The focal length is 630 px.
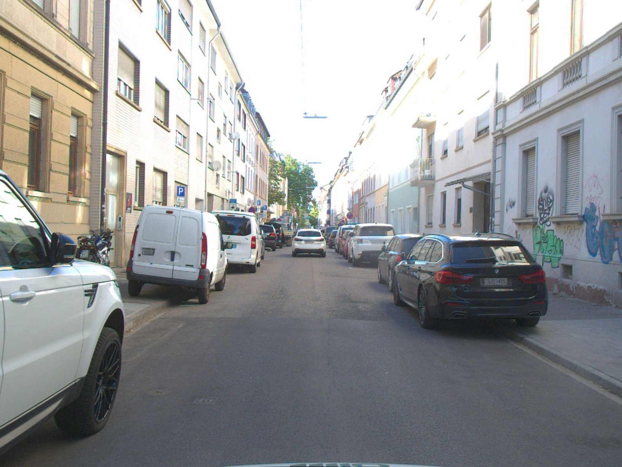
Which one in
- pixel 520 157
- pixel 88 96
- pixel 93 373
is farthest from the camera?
pixel 520 157

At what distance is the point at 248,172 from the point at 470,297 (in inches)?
2083

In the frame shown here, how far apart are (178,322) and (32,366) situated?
22.5 ft

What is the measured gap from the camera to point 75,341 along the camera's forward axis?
3.92 metres

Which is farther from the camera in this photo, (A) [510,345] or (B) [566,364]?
(A) [510,345]

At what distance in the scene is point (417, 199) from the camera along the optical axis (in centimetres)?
3477

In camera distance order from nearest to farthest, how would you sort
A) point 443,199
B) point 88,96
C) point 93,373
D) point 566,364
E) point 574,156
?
point 93,373 → point 566,364 → point 574,156 → point 88,96 → point 443,199

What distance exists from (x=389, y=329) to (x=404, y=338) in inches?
24.4

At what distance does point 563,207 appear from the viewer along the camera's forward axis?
15087 millimetres

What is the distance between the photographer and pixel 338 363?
7181 millimetres

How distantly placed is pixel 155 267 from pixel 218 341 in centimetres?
412

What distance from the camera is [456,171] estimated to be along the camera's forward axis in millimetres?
25859

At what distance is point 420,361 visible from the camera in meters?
7.48

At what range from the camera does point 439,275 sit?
950 centimetres

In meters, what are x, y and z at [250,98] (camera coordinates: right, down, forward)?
(-5.88, -12.62, 61.35)

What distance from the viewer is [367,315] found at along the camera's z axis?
11221 millimetres

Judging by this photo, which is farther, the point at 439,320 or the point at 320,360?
the point at 439,320

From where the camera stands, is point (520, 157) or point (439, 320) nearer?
point (439, 320)

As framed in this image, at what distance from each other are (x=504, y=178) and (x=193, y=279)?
37.0ft

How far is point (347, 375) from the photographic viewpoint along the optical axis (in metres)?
6.63

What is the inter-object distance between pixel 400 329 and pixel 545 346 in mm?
2189

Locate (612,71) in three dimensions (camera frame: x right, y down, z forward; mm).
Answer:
(5932, -3038, 12384)

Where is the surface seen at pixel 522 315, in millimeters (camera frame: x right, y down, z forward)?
(3272, 1217, 9758)
